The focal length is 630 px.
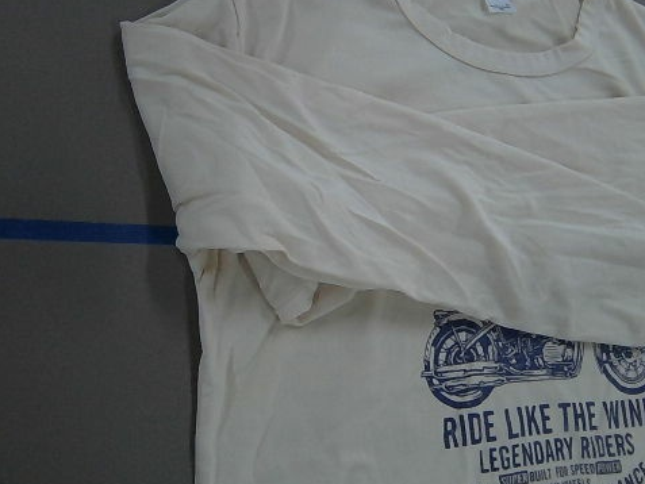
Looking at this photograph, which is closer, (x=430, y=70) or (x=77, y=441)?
(x=77, y=441)

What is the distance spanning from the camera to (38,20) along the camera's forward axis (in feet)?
1.087

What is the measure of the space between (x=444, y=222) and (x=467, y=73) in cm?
11.2

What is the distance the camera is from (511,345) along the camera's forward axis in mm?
384

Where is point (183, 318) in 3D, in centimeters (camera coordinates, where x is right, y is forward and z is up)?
(-7.0, 32.2, -3.8)

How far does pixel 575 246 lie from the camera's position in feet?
1.312

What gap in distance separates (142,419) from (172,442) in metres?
0.018

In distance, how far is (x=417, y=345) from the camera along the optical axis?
362mm

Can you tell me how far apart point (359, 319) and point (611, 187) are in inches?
8.19

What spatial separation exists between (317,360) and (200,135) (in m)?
0.134

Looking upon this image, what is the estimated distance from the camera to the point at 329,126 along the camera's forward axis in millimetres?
370

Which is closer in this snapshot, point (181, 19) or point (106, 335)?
point (106, 335)

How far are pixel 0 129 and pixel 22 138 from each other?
11 millimetres

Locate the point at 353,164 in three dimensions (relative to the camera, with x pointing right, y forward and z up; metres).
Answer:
(0.018, 0.365, 0.045)

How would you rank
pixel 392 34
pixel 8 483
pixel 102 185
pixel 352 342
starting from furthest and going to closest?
pixel 392 34 → pixel 352 342 → pixel 102 185 → pixel 8 483

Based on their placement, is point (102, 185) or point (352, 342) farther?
point (352, 342)

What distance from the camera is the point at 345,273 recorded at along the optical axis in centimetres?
32.6

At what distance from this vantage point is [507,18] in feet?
1.428

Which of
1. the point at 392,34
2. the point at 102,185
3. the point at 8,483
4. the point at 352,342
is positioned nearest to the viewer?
the point at 8,483

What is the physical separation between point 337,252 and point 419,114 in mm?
118

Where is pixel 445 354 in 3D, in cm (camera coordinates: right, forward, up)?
(7.2, 36.7, -6.6)

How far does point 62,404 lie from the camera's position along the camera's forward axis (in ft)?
0.974

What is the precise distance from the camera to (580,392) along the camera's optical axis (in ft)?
1.283
